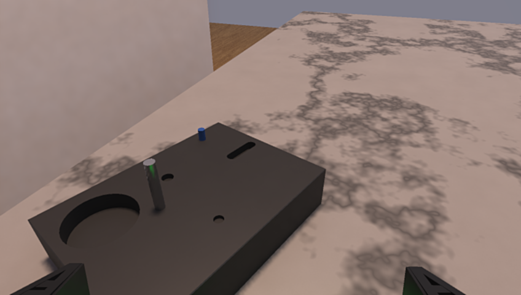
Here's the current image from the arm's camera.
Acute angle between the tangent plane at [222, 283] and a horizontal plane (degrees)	90
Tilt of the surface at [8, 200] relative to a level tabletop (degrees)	90
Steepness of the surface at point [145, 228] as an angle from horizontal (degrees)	0
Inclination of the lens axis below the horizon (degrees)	33
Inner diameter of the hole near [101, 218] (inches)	2
